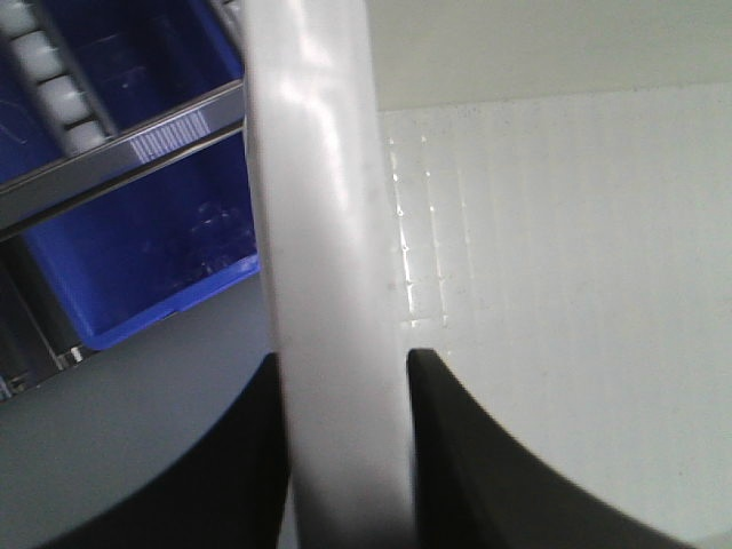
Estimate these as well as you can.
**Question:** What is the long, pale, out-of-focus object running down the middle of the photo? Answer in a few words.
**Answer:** Part of the gripper

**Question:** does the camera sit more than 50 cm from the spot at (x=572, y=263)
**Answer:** No

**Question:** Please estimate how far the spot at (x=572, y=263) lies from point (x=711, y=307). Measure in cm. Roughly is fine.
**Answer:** 9

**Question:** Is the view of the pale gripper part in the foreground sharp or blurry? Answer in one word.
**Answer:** Blurry

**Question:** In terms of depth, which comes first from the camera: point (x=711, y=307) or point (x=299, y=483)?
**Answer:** point (x=299, y=483)

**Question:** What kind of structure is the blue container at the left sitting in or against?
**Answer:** It is by a metal rack with rows of small white rollers.

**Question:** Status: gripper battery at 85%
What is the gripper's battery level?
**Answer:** The gripper's battery is at 85%.

